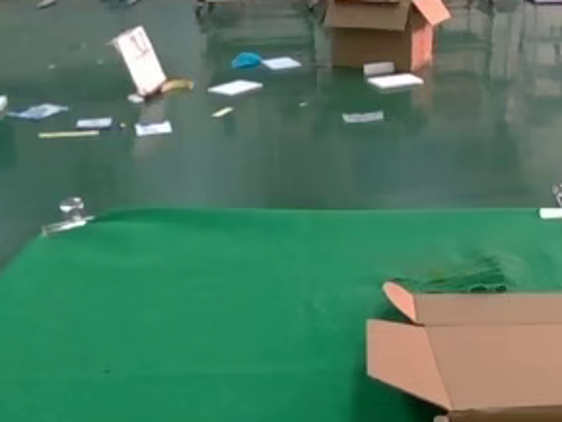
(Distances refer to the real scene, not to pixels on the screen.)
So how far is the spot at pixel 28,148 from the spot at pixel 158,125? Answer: That's roughly 0.54 m.
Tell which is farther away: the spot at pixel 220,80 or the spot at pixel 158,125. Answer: Probably the spot at pixel 220,80.
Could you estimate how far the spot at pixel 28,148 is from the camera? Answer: I'd estimate 3.17 m.
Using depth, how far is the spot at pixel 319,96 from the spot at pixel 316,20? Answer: approx 1.60 m
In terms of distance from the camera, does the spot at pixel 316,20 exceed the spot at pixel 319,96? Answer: Yes.
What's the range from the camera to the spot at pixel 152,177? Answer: Maybe 2.84 m.
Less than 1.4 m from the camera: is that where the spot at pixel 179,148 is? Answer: No.
